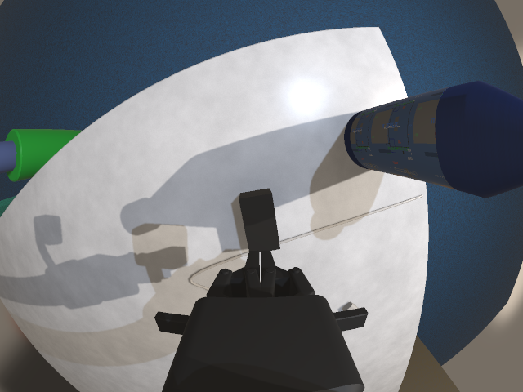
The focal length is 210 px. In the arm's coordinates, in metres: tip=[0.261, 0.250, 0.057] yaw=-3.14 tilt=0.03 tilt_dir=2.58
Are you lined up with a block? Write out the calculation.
Block: pixel (259, 219)
Where the gripper would land: (258, 238)
Offset right in the image ≈ 0.001 m
Offset up in the image ≈ 0.018 m
Image right, in the arm's axes = (cos(yaw), sin(yaw)) = (cos(-3.14), sin(-3.14)) = (-1.000, -0.002)
Image up, in the arm's axes = (-sin(yaw), cos(yaw)) = (0.002, -1.000)
Move = offset right × image right + offset up × image up = 0.001 × (-1.000, -0.002) + 0.018 × (0.002, -1.000) = (-0.001, -0.018) m
New position = tip + move = (0.261, 0.250) + (-0.001, -0.018) = (0.260, 0.232) m
Distance to move = √((-0.001)² + (-0.018)²) = 0.018 m
Lined up (within 0.02 m)? 0.018 < 0.02, so yes
